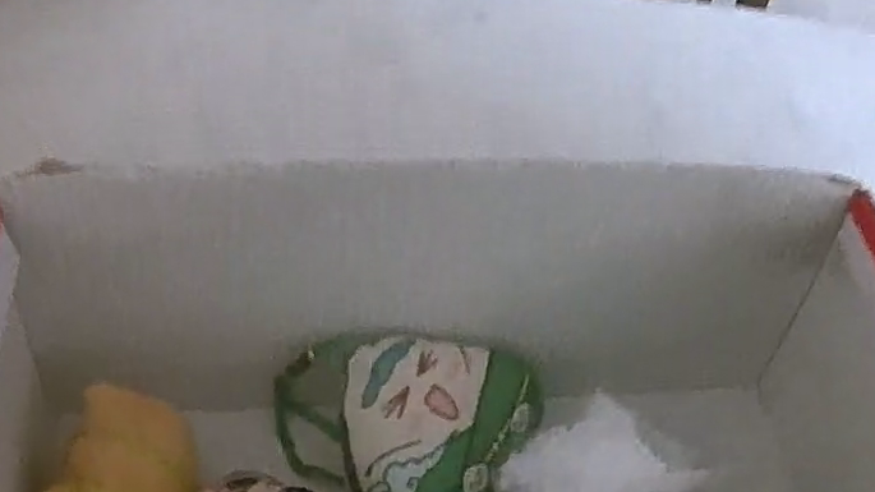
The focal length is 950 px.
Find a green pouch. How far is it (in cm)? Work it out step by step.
Pixel: (406, 423)
Edges: (284, 370), (496, 469)
Apparent span = sqrt((496 - 284)**2 + (469 - 370)**2) = 234 px
Actual span ~ 7.5 cm
Depth = focal length * actual span / apparent span = 950 * 7.5 / 234 = 30.4 cm
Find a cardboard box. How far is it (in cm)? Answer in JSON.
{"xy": [754, 307], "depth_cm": 30.6}
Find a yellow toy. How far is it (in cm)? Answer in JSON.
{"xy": [129, 463], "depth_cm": 26.1}
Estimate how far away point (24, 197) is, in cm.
25.1
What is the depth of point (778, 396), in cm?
32.3
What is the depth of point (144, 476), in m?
0.260
